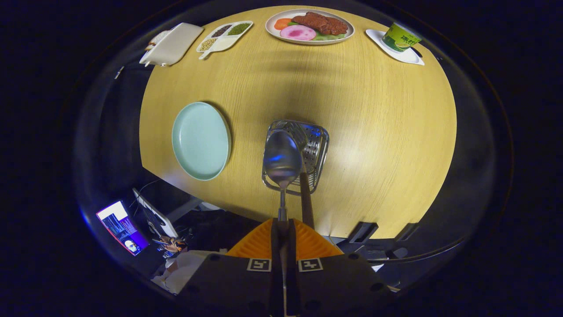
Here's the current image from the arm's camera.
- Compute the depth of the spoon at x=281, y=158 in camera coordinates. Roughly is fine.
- 13 cm.
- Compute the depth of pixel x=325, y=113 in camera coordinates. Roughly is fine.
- 24 cm.
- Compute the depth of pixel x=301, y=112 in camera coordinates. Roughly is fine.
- 24 cm.
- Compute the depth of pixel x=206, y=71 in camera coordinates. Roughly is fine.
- 25 cm.
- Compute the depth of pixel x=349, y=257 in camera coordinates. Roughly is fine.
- 6 cm.
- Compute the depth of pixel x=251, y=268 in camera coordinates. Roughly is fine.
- 6 cm.
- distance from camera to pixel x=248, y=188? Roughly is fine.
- 33 cm.
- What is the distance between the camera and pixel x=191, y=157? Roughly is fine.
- 33 cm.
